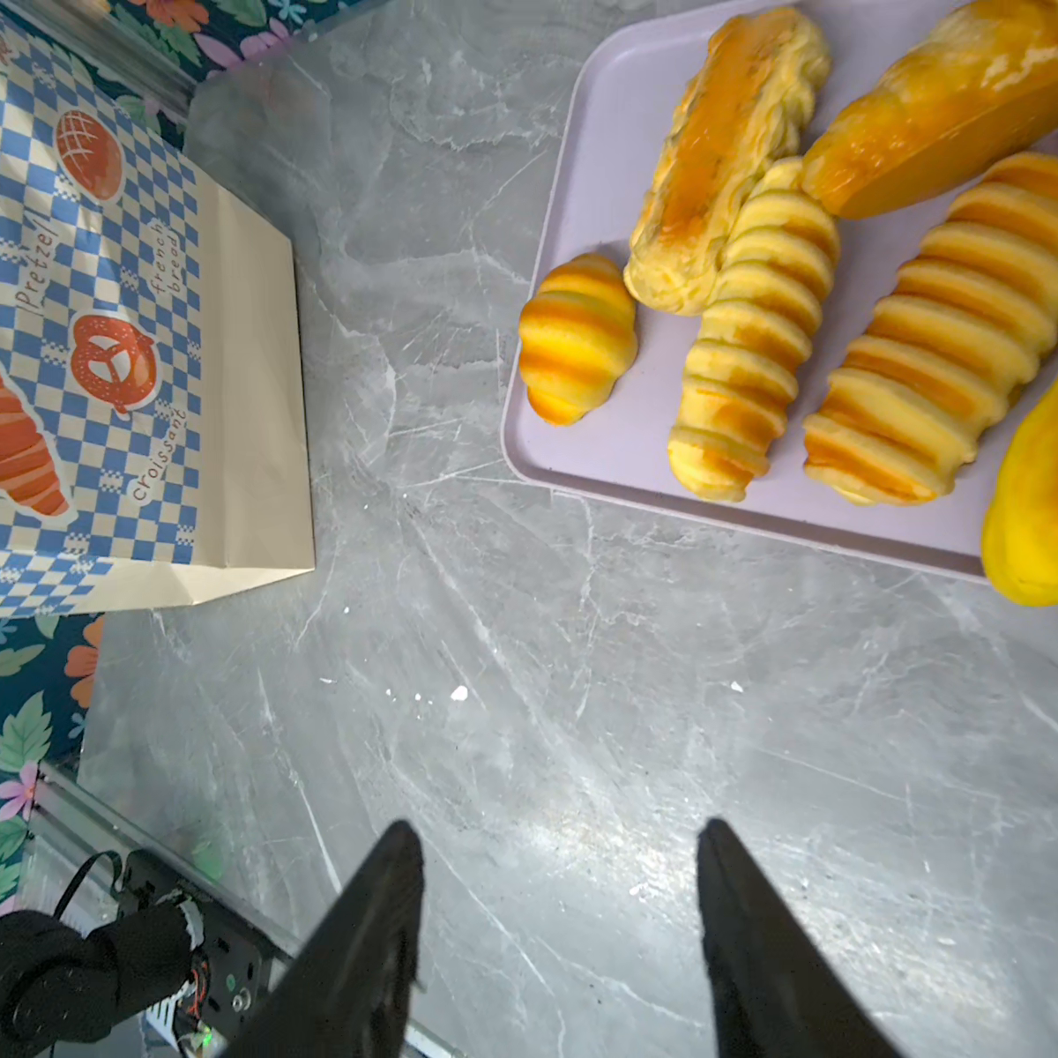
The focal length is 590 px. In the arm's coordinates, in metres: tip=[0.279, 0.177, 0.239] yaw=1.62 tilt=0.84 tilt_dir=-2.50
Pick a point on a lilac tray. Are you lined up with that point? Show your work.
Lilac tray: pixel (627, 119)
Spot straight below the gripper: (797, 707)
Error right in the picture ≈ -0.071 m
Error up in the picture ≈ 0.329 m
Picture right, in the arm's axes = (cos(yaw), sin(yaw)) = (cos(1.62), sin(1.62)) = (-0.049, 0.999)
Picture up, in the arm's axes = (-sin(yaw), cos(yaw)) = (-0.999, -0.049)
Move = error right × picture right + error up × picture up = -0.071 × (-0.049, 0.999) + 0.329 × (-0.999, -0.049) = (-0.325, -0.087) m
New position = tip + move = (0.279, 0.177) + (-0.325, -0.087) = (-0.046, 0.090) m
Length of the move = √((-0.325)² + (-0.087)²) = 0.336 m
Lined up (within 0.02 m)? 0.336 ≥ 0.02, so no
